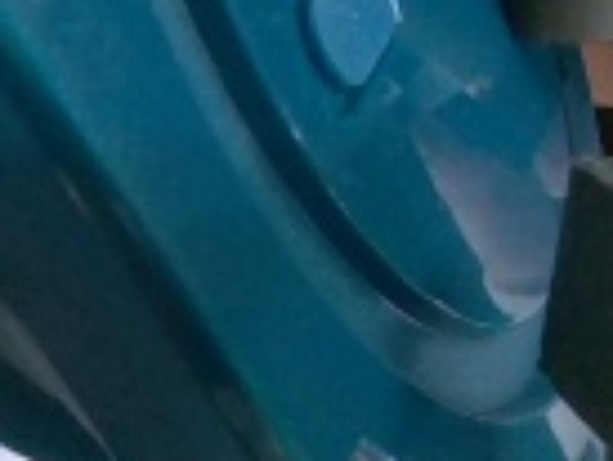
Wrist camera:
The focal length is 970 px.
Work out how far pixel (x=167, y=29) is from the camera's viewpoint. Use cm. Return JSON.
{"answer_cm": 7.3}

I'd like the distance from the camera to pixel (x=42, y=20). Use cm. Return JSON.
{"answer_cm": 6.2}

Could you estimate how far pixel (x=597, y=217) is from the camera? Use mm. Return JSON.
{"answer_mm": 101}

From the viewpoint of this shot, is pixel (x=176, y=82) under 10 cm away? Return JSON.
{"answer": true}

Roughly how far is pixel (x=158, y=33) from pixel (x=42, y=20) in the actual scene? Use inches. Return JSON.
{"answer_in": 0.5}

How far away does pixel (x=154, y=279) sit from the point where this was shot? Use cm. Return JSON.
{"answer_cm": 7.3}

